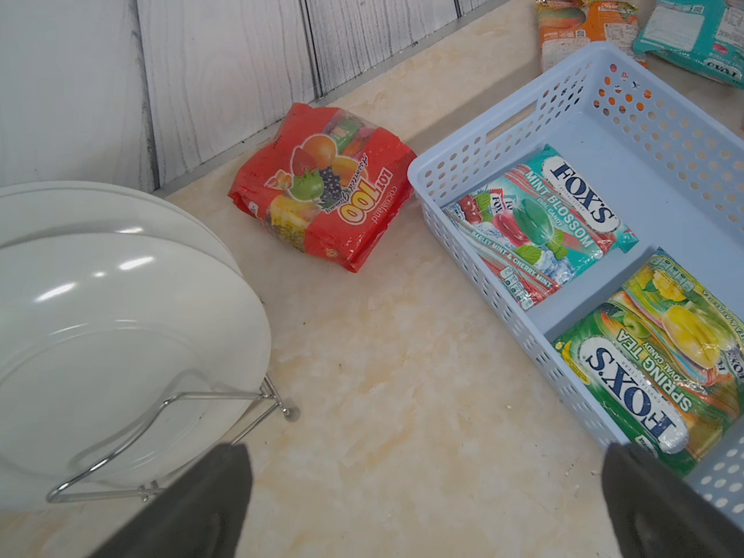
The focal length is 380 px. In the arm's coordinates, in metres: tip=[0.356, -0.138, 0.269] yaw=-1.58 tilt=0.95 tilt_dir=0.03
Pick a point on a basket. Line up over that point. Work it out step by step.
Basket: at (740, 206)
Spot straight below the gripper: (433, 448)
Error right in the image ≈ 0.285 m
Error up in the image ≈ 0.182 m
Image right, in the arm's axes = (cos(yaw), sin(yaw)) = (cos(-1.58), sin(-1.58)) = (-0.009, -1.000)
Image up, in the arm's axes = (-sin(yaw), cos(yaw)) = (1.000, -0.009)
Move = error right · image right + error up · image up = 0.285 · (-0.009, -1.000) + 0.182 · (1.000, -0.009) = (0.179, -0.287) m
Target = tip + move = (0.356, -0.138) + (0.179, -0.287) = (0.535, -0.425) m
Length of the move = √(0.179² + (-0.287)²) = 0.338 m
Lined up to begin with (within 0.02 m)? 0.338 ≥ 0.02, so no
